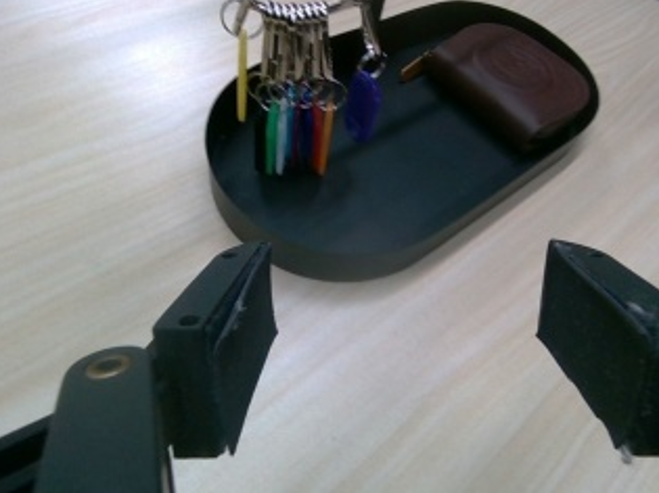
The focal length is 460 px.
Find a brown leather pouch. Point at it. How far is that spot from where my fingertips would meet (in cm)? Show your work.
Where the fingertips would meet: at (402, 272), depth ≈ 11.4 cm
Brown leather pouch: at (492, 67), depth ≈ 31.8 cm
Ahead = object depth - fingertip depth = 31.8 - 11.4 = 20.4 cm
Right of the fingertips ≈ 8.1 cm
Down from the fingertips ≈ -13.1 cm
Straight-line distance = sqrt(ahead^2 + right^2 + down^2) = sqrt(20.4^2 + 8.1^2 + (-13.1)^2) = 25.6 cm
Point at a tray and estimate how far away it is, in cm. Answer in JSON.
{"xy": [350, 224], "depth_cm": 26.2}
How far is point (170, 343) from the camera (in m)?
0.068
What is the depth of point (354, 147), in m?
0.293
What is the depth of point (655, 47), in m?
0.437
